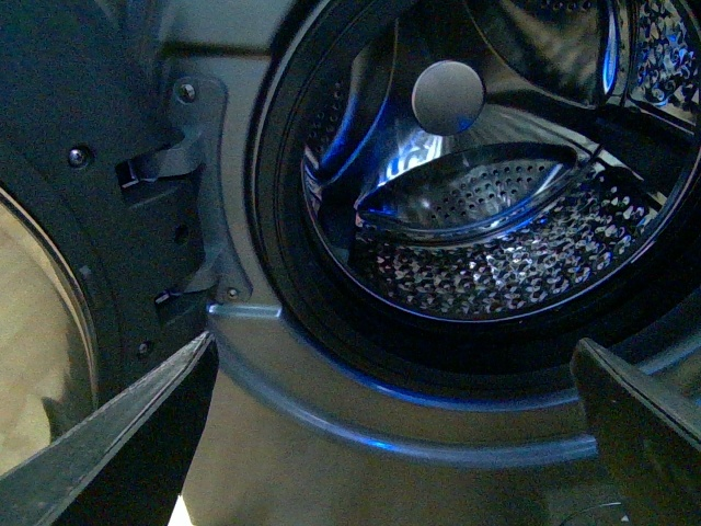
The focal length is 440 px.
Question: Where in the image do you see a door, and how far from the camera (in inches)?
Answer: (65, 218), 7.8 inches

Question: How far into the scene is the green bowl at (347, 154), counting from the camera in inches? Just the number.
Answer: not in the image

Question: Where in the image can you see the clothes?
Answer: can't see any clothes

Question: Find the hinge and give the pixel.
Answer: (203, 187)

